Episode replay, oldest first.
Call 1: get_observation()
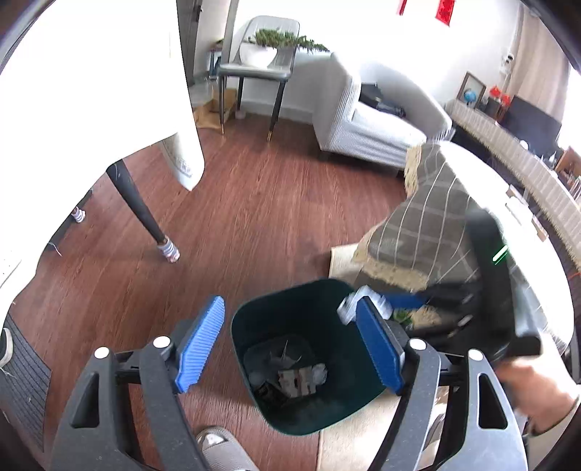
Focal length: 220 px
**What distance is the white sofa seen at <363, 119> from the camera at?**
92.7 cm

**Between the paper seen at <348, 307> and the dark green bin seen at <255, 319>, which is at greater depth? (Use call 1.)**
the dark green bin

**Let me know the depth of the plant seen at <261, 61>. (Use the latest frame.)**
98.3 cm

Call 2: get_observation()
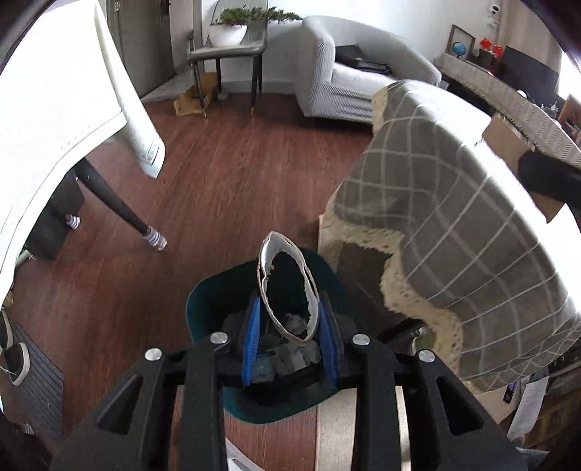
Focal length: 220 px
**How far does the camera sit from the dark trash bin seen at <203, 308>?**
32.8 cm

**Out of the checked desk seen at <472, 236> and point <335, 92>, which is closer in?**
the checked desk seen at <472, 236>

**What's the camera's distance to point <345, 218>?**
30.8 cm

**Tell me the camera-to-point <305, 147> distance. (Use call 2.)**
98.7 cm

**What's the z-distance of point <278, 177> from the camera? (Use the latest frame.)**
85.1 cm

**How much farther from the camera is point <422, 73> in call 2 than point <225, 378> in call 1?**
29.9 cm

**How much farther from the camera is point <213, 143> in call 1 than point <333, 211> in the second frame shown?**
80.5 cm

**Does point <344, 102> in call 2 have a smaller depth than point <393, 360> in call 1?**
no

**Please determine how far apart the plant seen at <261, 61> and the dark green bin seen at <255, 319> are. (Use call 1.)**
132.4 cm

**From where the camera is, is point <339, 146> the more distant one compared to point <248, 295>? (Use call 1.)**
yes

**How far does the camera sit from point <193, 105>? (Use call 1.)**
153.2 cm

